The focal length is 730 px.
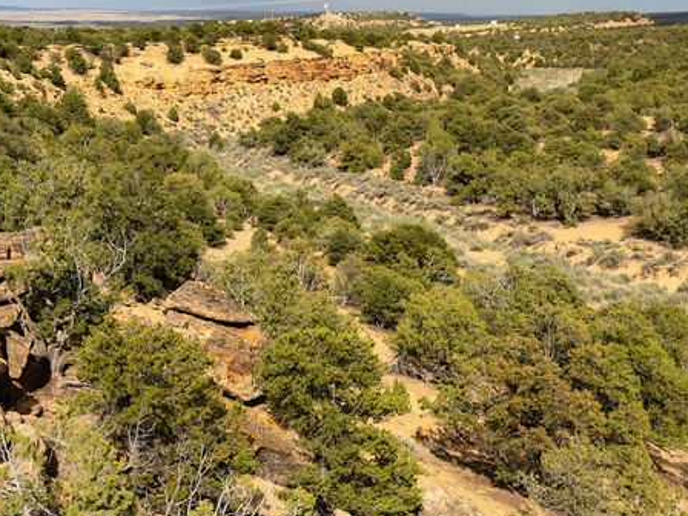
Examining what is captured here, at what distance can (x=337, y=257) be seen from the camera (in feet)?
114

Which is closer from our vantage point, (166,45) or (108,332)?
(108,332)

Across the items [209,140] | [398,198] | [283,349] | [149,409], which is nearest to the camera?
[149,409]

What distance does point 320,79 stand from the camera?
7452 centimetres

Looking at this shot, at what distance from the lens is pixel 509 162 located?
50.7 meters

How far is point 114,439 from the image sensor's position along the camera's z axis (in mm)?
14157

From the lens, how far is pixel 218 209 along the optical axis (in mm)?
39814

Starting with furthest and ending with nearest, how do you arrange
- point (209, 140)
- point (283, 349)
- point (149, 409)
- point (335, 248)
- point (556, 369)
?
point (209, 140), point (335, 248), point (556, 369), point (283, 349), point (149, 409)

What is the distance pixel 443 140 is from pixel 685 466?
35.9 metres

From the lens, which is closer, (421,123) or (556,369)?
(556,369)

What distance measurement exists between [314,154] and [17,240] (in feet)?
127

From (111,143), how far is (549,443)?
3456 centimetres

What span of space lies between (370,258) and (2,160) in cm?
1645

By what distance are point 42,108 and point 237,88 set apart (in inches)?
953

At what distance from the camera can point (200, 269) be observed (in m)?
26.4

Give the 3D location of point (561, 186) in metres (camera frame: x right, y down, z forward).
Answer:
(12.88, -4.38, 45.14)

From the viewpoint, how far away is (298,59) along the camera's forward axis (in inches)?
2933

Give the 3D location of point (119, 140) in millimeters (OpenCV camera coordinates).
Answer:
(-14641, -7641, 45505)

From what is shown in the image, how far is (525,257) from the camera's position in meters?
39.8

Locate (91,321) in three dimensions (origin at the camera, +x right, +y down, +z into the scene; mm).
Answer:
(-6520, 1617, 18103)

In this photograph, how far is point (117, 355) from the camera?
14.0m

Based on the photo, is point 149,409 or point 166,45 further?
point 166,45

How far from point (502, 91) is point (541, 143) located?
21133mm
